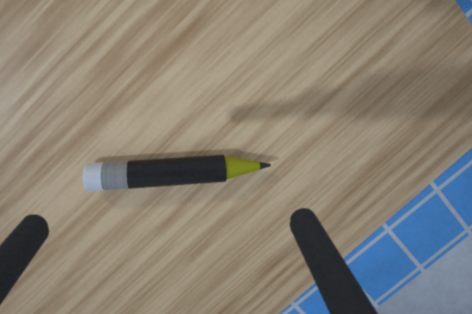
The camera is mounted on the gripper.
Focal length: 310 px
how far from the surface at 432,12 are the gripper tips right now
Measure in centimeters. 21.6 cm, roughly.
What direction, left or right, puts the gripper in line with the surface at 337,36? My answer: right.
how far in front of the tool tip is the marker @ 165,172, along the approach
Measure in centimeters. 8.4 cm along the approach axis.
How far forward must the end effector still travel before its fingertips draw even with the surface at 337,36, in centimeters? Approximately 11.4 cm.
